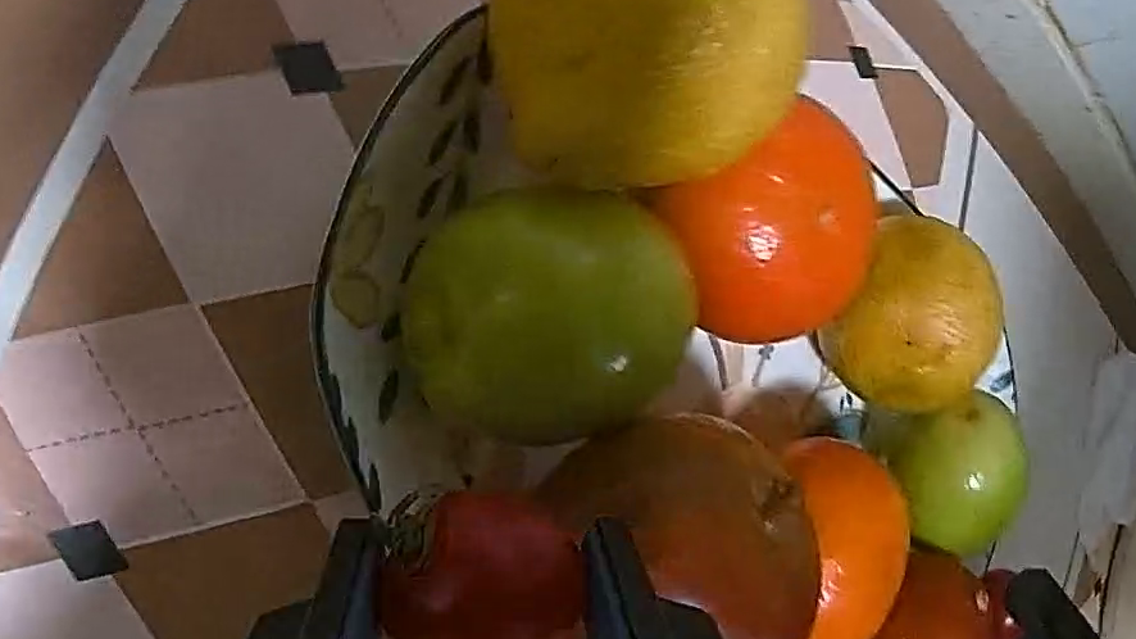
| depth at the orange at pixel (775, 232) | 16 centimeters. |
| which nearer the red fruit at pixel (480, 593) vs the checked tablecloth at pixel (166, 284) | The red fruit. |
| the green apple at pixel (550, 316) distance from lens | 14 centimeters. |
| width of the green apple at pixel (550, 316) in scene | 6 centimeters. |
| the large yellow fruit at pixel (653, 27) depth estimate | 12 centimeters. |
